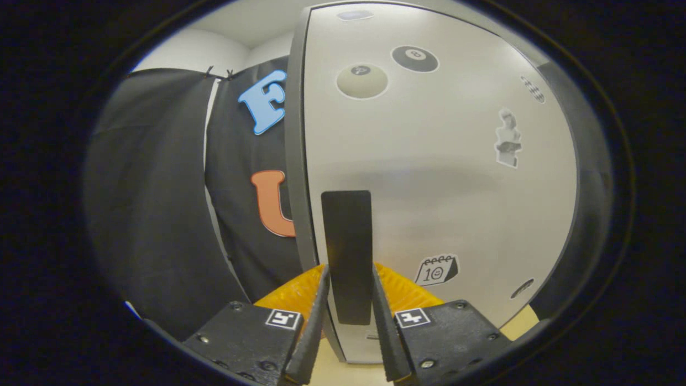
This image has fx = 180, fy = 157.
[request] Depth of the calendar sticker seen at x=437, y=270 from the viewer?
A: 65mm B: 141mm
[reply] B
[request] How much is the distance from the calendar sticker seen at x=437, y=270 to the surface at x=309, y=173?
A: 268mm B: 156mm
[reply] B
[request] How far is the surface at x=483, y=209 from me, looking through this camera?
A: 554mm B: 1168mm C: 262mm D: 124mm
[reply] D
